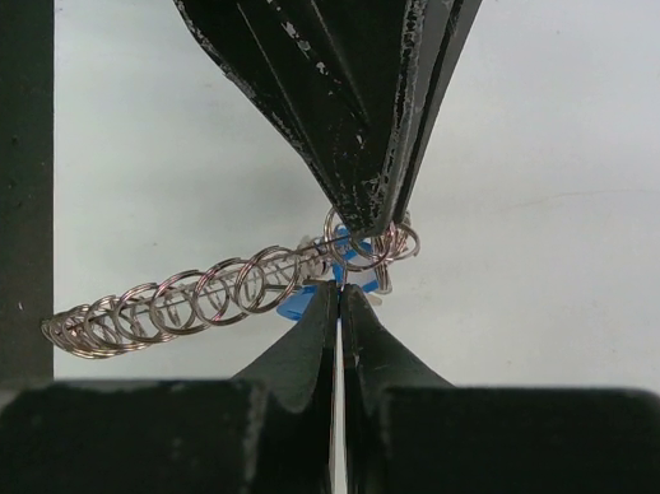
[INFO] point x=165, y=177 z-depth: 33 cm
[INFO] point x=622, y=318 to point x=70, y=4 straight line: 53 cm
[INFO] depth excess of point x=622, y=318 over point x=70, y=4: 15 cm
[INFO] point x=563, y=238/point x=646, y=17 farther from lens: point x=646, y=17
